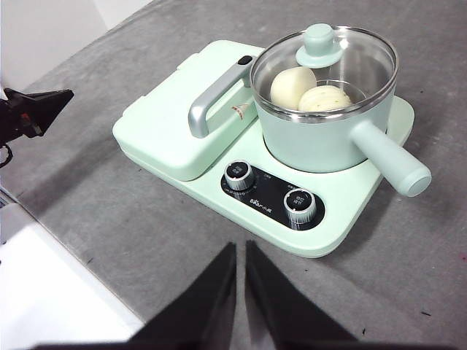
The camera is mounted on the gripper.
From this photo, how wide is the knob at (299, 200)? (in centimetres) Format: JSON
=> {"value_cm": 3.1}
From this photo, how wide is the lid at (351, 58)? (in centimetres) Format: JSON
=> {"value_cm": 10.1}
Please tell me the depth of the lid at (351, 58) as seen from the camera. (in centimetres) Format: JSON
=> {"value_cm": 39.0}
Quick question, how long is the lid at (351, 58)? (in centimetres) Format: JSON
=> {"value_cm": 15.4}
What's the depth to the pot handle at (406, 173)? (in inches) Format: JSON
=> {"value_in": 11.2}
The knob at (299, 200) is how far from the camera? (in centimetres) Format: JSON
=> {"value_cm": 34.7}
